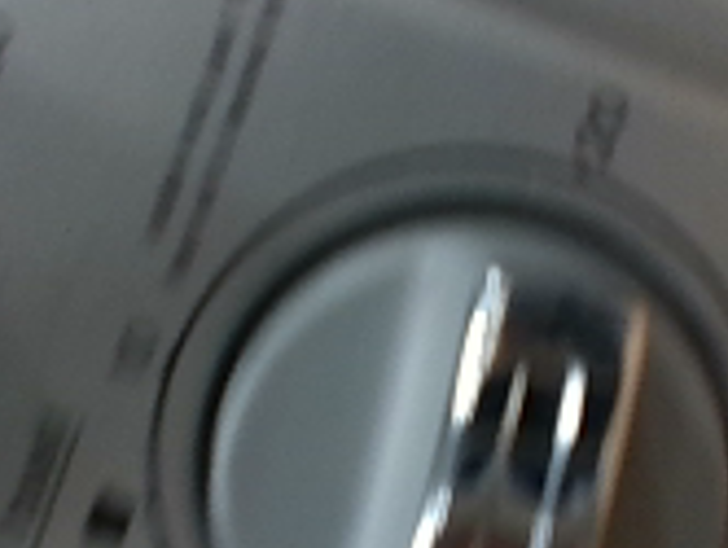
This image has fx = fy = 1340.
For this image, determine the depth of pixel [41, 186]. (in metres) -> roughly 0.091 m
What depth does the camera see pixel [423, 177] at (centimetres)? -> roughly 9.2 cm
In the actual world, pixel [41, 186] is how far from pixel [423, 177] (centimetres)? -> roughly 2.6 cm
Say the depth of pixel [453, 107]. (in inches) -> roughly 3.6 in
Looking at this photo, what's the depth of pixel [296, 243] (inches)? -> roughly 3.6 in
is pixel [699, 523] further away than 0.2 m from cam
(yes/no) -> no
